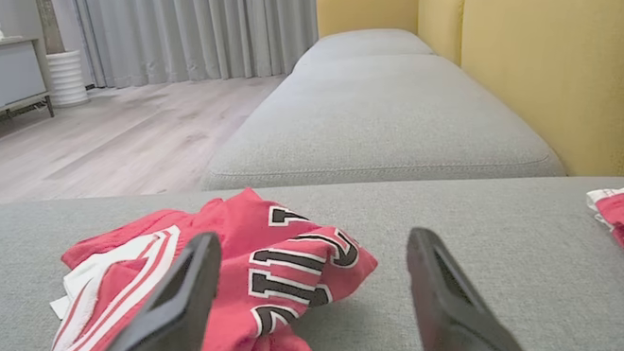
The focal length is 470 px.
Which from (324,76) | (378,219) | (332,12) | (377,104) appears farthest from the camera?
(332,12)

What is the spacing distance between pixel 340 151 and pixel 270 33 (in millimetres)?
3259

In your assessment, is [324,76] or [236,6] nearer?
[324,76]

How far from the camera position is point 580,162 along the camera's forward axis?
67.7 centimetres

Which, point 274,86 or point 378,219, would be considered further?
point 274,86

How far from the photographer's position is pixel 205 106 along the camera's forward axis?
114.54 inches

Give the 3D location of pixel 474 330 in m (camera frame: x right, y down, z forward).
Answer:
(0.027, 0.026, 0.076)

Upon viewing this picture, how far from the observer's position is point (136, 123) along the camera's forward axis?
8.574 feet

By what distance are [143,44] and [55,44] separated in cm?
75.1

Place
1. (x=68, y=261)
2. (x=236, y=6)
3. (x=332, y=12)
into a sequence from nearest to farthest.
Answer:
(x=68, y=261)
(x=332, y=12)
(x=236, y=6)

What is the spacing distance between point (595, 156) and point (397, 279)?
48.2 cm

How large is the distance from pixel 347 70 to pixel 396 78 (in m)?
0.21

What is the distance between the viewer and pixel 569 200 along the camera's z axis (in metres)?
0.43

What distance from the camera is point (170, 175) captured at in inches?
68.39

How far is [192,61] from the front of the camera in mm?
3903

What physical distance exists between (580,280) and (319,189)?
26.8cm

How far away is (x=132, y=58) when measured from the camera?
3.93m

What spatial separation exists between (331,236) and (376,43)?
6.341 ft

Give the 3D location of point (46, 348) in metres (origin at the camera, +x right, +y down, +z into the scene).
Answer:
(-0.164, 0.107, 0.277)

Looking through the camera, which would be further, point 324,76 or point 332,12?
point 332,12

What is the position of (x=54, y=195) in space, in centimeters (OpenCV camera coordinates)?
(-92.2, 7.1, 164.8)

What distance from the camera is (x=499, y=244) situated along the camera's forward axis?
1.153 ft

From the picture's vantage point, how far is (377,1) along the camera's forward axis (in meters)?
2.77
